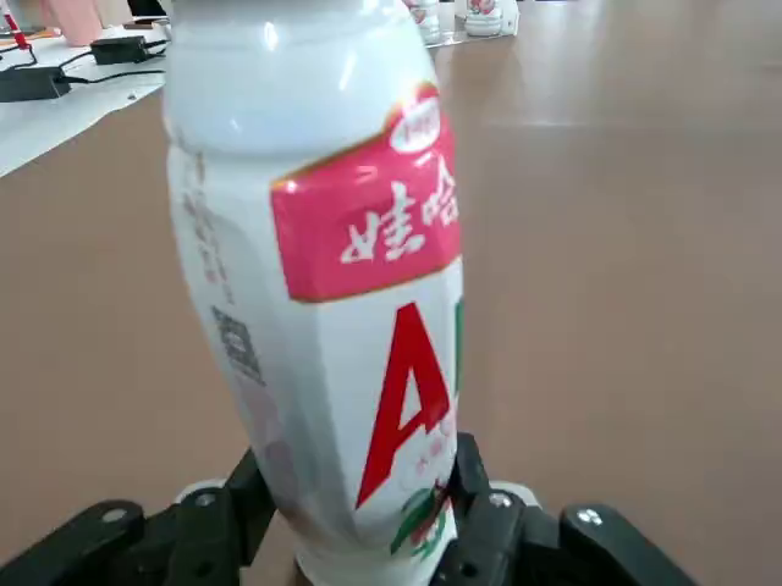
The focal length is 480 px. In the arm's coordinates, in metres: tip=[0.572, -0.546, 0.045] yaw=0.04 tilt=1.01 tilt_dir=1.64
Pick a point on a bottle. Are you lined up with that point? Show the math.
Bottle: at (313, 186)
Going straight down, the gripper lands at: (379, 519)
Gap right in the image ≈ 0.005 m (as if seen from straight overhead; perspective puts the point's pixel left of the landing spot)
Gap up in the image ≈ -0.031 m (as if seen from straight overhead; perspective puts the point's pixel above the landing spot)
Image right, in the arm's axes = (cos(yaw), sin(yaw)) = (cos(0.04), sin(0.04)) = (0.999, 0.040)
Image up, in the arm's axes = (-sin(yaw), cos(yaw)) = (-0.040, 0.999)
Move = gap right · image right + gap up · image up = 0.005 · (0.999, 0.040) + (-0.031) · (-0.040, 0.999) = (0.006, -0.031) m
Target = tip + move = (0.572, -0.546) + (0.006, -0.031) = (0.578, -0.577) m
Length of the move = √(0.006² + (-0.031)²) = 0.032 m
Lined up (within 0.02 m)? 0.032 ≥ 0.02, so no
